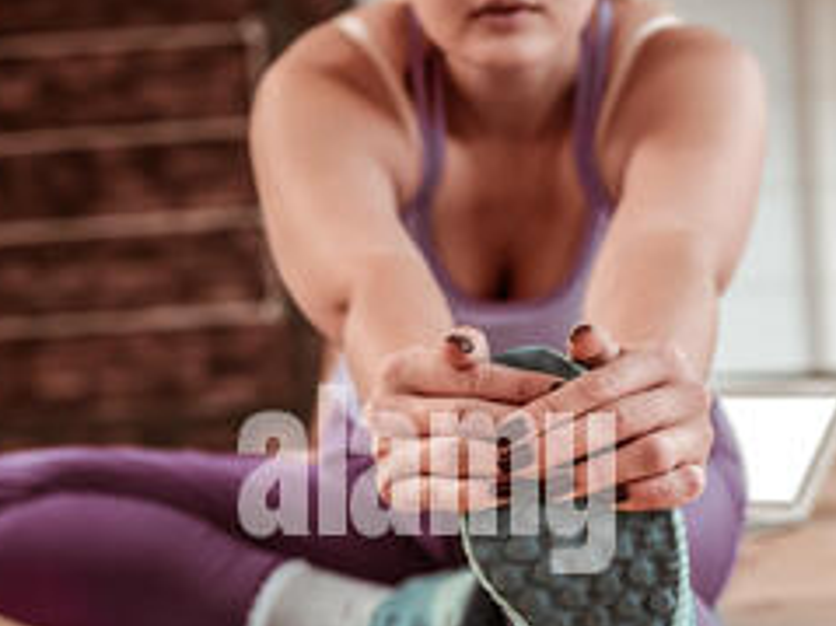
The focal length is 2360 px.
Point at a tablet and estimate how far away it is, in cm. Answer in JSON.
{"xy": [785, 442], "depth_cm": 221.9}
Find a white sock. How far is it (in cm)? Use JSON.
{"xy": [306, 613], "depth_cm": 176.0}
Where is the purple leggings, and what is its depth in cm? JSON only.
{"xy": [194, 543], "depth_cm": 177.8}
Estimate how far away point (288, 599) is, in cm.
176.4
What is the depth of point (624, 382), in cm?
115.7
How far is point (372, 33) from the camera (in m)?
1.572
